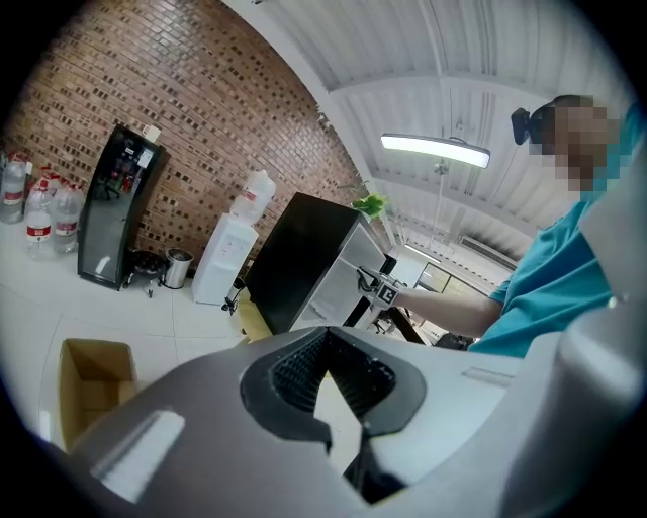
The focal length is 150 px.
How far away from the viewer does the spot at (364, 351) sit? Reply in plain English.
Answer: I'd say 7.1 cm.
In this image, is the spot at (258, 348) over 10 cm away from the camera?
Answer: no
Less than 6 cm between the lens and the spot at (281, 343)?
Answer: no
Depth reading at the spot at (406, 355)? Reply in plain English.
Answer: Its depth is about 6.4 cm.
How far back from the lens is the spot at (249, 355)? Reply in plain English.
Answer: About 6.6 cm from the camera.
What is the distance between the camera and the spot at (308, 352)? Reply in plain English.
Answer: Around 8.3 cm.
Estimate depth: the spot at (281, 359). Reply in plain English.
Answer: Depth: 6.5 cm.
